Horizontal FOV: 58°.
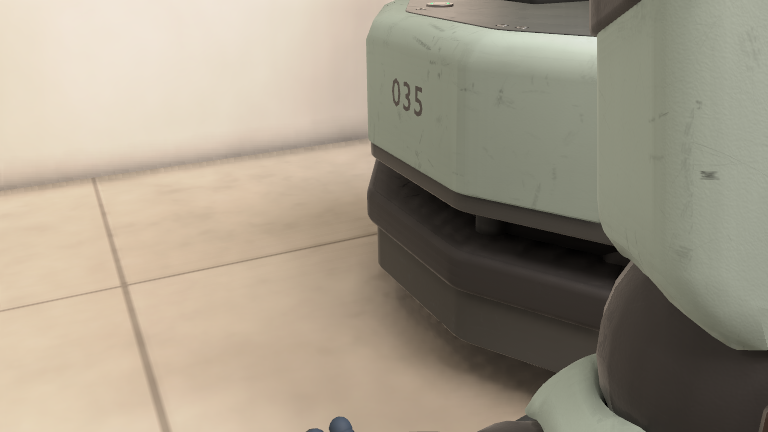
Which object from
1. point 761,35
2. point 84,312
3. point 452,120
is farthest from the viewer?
point 84,312

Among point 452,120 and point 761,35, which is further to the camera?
point 452,120

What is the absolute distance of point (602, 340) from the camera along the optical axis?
6.24 inches

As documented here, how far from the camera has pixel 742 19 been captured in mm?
117

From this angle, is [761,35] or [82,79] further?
[82,79]

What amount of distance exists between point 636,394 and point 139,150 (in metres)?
0.91

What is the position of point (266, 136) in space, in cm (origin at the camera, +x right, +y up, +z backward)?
(-17.5, 11.8, -102.3)

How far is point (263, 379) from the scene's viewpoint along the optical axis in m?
0.50

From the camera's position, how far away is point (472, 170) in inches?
16.81

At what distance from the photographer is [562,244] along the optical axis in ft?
1.50

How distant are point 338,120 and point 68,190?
0.40 meters

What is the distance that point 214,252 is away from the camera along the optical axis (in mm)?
708

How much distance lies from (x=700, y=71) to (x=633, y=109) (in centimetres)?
2.2

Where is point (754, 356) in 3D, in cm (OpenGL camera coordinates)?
(6.7, -2.5, -12.5)

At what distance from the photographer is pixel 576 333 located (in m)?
0.43

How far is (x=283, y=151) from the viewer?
3.402 ft

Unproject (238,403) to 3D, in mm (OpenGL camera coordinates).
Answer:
(-101, -130, -478)

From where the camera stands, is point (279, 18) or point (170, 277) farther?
point (279, 18)

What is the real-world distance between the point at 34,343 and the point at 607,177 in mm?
526

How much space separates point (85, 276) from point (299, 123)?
0.46 metres

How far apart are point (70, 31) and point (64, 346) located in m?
0.48

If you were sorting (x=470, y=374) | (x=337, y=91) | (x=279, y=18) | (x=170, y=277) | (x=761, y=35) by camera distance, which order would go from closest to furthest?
(x=761, y=35)
(x=470, y=374)
(x=170, y=277)
(x=279, y=18)
(x=337, y=91)

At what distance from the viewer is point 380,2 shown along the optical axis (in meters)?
1.03
